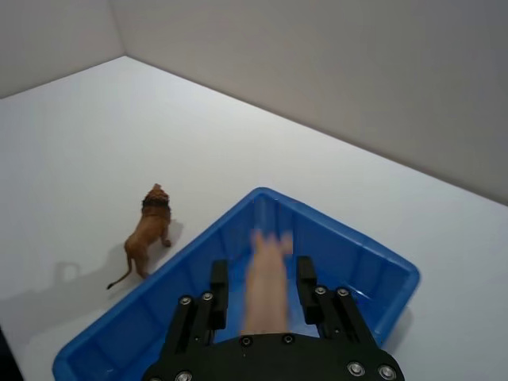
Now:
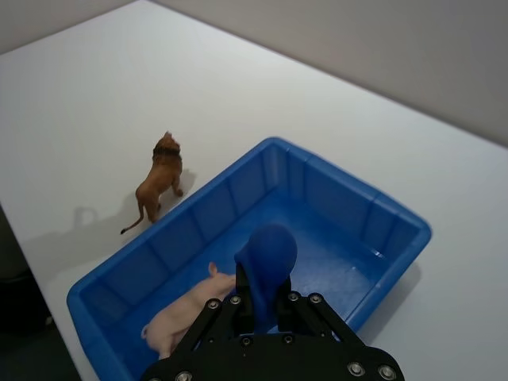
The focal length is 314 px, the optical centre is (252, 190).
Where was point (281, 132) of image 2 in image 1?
[268, 182]
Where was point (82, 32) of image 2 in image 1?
[66, 87]
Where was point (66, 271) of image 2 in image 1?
[45, 333]
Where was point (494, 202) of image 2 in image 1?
[470, 243]
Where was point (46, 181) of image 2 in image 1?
[25, 235]
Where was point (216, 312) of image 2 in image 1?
on the gripper
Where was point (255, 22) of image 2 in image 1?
[237, 80]
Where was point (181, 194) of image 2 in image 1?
[169, 245]
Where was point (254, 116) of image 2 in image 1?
[239, 166]
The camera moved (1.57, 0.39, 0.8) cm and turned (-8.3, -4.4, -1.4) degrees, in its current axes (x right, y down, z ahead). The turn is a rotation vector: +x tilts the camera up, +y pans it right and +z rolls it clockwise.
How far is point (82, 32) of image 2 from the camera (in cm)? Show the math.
Match in image 1: (66, 87)
Lens distortion: small
Corrected for the turn = (66, 87) rotated by (8.3, 4.4, 1.4) degrees = (90, 35)
Shift in x = 90 − 82 = 8 px, too small to triangulate
Estimated depth ≈ 73.4 cm
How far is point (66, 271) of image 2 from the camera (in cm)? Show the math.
Match in image 1: (45, 333)
Lens distortion: small
Corrected for the turn = (45, 333) rotated by (8.3, 4.4, 1.4) degrees = (85, 272)
Shift in x = 85 − 66 = 19 px
Pixels from centre = 85 − 252 = -167 px
Depth = (focal length × move right − pixels from centre × move ahead) ÷ shift = (314 × 1.57 − (-167) × 0.8) ÷ 19 = (492.98 − (-133.6)) ÷ 19 = 626.58 ÷ 19 = 33.0 cm
